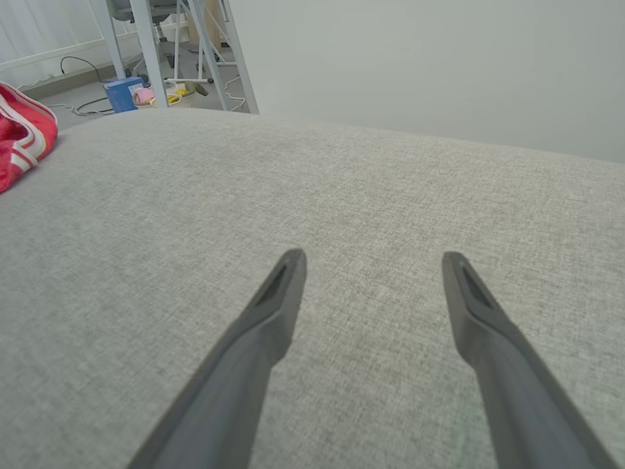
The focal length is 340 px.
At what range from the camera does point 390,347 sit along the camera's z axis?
0.382 feet

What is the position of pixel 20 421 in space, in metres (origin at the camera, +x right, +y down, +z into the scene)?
(-0.099, 0.064, 0.127)

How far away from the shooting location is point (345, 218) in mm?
181

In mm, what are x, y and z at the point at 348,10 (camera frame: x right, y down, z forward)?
(51, -323, 483)

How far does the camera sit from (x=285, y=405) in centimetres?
10.9

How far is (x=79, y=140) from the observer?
0.390m

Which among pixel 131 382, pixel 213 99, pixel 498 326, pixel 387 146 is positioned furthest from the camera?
pixel 213 99

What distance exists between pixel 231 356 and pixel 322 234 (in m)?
0.105

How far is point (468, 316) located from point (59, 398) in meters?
0.141

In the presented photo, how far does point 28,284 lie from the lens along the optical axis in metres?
0.189

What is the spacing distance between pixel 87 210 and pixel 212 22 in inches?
110.12

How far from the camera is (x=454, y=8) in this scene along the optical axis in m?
0.388

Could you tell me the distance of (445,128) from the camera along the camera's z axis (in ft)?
1.589

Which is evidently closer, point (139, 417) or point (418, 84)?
point (139, 417)

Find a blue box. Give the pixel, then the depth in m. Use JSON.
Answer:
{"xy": [123, 94], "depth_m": 1.579}

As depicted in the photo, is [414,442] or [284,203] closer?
[414,442]

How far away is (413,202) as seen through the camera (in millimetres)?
183

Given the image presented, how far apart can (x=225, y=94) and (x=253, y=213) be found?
1.387 m
